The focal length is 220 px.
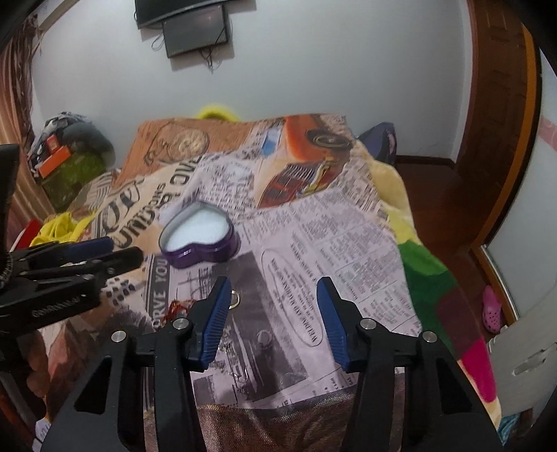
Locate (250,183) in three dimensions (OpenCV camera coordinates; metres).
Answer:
(-0.046, -0.071, 0.354)

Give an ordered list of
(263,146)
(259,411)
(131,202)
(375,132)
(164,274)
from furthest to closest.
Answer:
1. (375,132)
2. (263,146)
3. (131,202)
4. (164,274)
5. (259,411)

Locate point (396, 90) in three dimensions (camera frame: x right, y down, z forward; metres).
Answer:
(0.846, -0.969, 1.152)

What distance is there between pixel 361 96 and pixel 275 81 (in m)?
0.59

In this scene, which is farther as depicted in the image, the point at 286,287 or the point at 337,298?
the point at 286,287

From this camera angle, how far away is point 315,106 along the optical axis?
4.129 feet

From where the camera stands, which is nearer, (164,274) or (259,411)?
(259,411)

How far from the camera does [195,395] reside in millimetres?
122

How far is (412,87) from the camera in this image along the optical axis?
111.6 cm

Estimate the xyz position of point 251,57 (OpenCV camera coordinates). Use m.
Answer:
(-0.152, -1.026, 1.018)

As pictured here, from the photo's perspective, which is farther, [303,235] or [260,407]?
[303,235]

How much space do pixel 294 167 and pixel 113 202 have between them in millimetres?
374

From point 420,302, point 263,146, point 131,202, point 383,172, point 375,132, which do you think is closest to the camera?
point 420,302

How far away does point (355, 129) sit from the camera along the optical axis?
1373 mm

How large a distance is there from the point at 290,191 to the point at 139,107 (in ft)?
4.84

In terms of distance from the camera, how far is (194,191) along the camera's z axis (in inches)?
13.45

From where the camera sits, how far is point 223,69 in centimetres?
105.2

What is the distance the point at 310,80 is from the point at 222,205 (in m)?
1.24

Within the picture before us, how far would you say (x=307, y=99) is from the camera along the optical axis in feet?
4.01

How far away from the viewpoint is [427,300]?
0.594 feet

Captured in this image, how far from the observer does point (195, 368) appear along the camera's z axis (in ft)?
0.20

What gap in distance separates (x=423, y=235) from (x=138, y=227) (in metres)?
1.28

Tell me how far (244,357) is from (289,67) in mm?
1429
